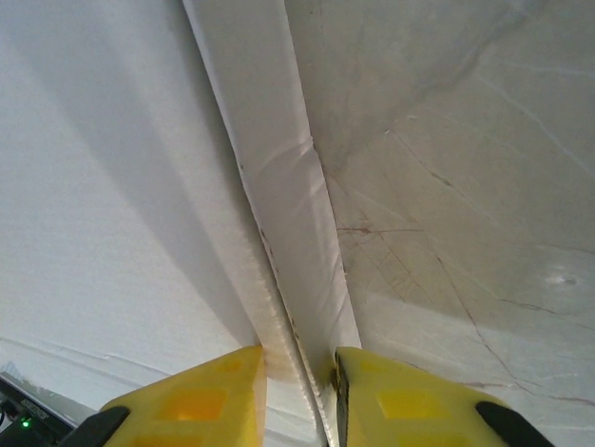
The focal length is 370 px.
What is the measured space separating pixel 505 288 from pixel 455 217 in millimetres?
21

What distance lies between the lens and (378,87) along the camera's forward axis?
0.253ft

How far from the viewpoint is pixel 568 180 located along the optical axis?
69mm

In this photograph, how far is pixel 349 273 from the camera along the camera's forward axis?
0.345ft

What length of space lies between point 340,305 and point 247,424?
4.9 centimetres

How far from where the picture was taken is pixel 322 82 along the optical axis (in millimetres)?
82

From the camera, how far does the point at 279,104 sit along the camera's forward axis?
0.09m

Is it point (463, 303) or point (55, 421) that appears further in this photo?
point (55, 421)

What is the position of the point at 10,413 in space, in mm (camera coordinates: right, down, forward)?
(-327, 217, 420)

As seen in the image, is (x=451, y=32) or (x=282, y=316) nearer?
(x=451, y=32)

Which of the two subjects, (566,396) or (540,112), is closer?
(540,112)

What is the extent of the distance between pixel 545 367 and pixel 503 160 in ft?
0.18

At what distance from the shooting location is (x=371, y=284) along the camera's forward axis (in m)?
0.10

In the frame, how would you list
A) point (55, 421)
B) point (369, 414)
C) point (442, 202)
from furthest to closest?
point (55, 421) → point (442, 202) → point (369, 414)

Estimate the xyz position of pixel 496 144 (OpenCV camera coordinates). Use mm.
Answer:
(38, -15, 72)

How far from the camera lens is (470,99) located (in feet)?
0.23

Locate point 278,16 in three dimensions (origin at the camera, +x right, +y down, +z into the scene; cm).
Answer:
(-0.4, -4.3, 7.8)

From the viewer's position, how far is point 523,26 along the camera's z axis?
0.06 m

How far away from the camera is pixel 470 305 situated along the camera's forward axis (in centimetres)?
9.1

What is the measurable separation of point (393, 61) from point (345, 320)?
2.76 inches

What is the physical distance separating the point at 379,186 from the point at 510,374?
0.196ft

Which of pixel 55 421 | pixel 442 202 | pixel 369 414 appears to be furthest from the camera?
pixel 55 421

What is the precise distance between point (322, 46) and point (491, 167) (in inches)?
1.68
